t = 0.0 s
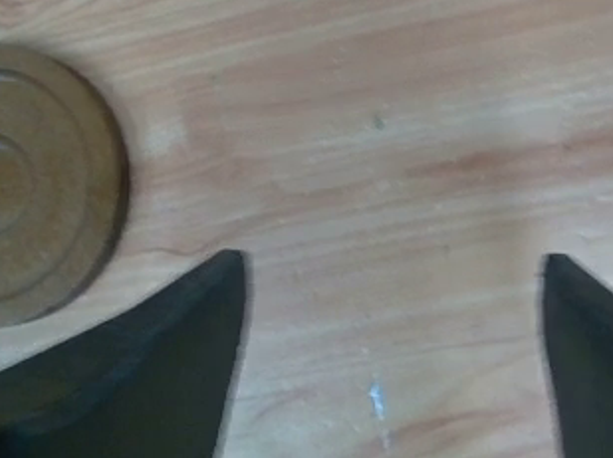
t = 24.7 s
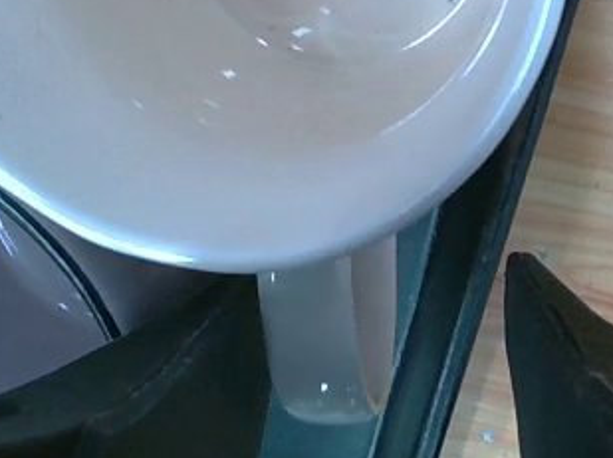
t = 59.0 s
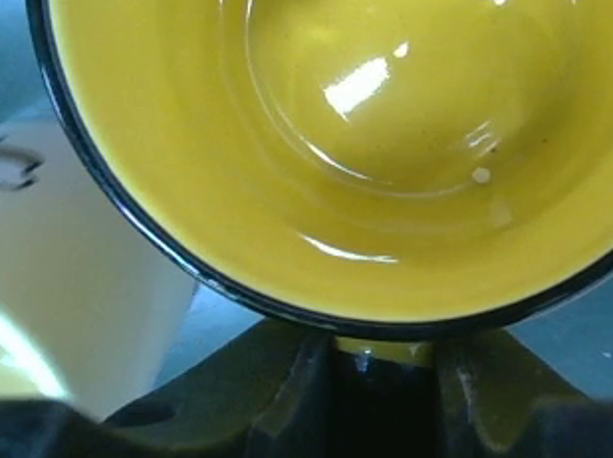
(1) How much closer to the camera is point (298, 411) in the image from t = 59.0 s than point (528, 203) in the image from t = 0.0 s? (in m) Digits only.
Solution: 0.200
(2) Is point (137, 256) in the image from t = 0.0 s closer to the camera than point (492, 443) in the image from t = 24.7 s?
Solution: no
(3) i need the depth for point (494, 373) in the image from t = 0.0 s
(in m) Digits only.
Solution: 0.281
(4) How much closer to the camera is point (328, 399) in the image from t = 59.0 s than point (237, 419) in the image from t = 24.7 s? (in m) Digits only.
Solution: 0.039
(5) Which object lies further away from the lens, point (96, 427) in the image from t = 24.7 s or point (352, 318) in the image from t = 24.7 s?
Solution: point (352, 318) in the image from t = 24.7 s
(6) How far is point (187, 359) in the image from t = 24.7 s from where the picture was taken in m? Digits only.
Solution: 0.097
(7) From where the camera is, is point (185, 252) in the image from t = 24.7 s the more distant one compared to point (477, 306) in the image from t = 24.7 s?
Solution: no
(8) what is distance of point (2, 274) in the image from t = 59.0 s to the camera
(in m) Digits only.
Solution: 0.142
